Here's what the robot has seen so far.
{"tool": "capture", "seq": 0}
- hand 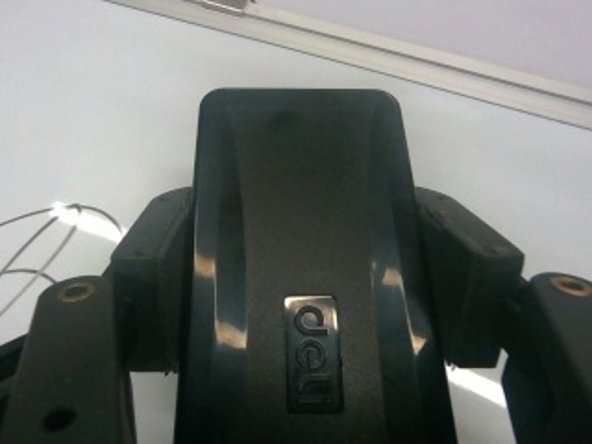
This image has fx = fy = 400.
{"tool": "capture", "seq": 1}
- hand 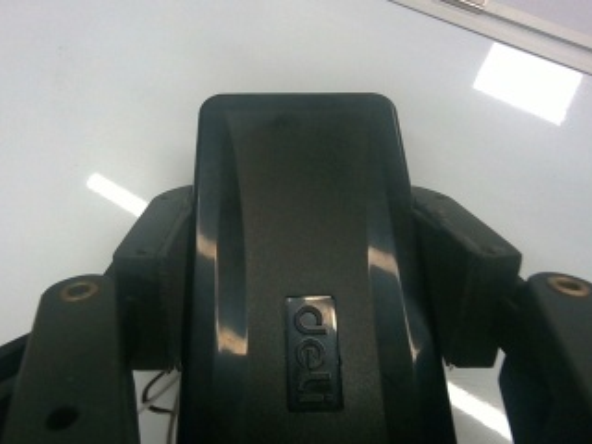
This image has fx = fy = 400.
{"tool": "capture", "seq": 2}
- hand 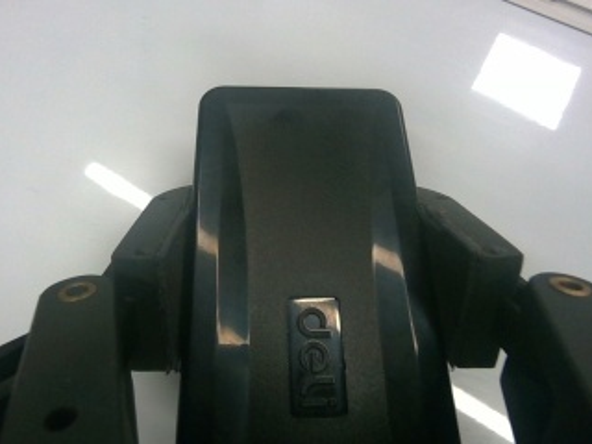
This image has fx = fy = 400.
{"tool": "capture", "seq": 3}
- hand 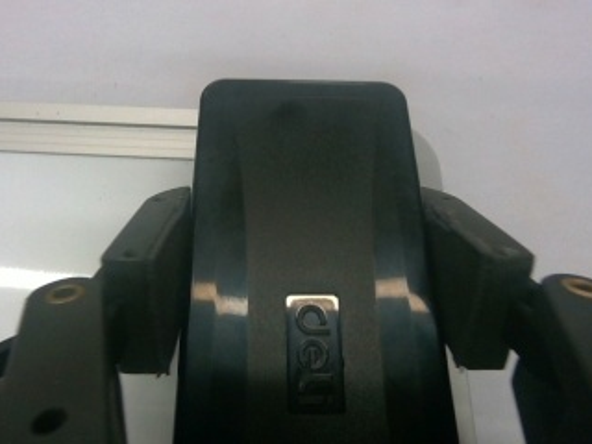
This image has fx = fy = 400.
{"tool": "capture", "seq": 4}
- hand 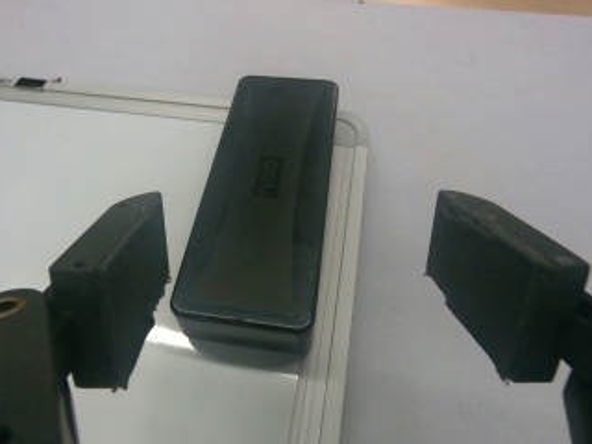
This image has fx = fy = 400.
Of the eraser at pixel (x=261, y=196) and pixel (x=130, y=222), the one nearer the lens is pixel (x=130, y=222).
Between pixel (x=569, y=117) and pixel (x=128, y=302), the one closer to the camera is pixel (x=128, y=302).
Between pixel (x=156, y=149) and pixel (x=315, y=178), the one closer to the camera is pixel (x=315, y=178).
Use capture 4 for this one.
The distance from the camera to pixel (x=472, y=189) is 21 centimeters.
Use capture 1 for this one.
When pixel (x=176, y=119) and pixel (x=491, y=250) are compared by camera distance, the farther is pixel (x=176, y=119).
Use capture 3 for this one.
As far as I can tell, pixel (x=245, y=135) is 8 centimeters from the camera.
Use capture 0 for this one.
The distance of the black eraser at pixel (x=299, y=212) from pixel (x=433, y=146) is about 8 centimeters.
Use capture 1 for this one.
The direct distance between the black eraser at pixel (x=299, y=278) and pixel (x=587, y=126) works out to 13 centimeters.
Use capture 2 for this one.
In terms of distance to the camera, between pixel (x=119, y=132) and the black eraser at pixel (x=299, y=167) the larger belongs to pixel (x=119, y=132).
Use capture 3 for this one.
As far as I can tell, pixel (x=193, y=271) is 7 centimeters from the camera.
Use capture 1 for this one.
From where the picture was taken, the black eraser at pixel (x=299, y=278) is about 7 centimeters away.
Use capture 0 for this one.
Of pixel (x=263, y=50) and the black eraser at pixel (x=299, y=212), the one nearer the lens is the black eraser at pixel (x=299, y=212).
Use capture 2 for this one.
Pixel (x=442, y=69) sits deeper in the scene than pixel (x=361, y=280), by 7 centimeters.
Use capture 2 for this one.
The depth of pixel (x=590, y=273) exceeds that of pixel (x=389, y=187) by 4 centimeters.
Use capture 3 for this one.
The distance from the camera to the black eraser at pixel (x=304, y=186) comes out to 8 centimeters.
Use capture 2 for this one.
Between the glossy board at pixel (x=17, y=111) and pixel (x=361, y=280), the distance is 12 centimeters.
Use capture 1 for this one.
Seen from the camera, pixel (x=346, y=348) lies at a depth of 7 centimeters.
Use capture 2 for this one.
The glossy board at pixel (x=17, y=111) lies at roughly 12 centimeters from the camera.
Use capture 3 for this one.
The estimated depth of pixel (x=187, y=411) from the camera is 6 centimeters.
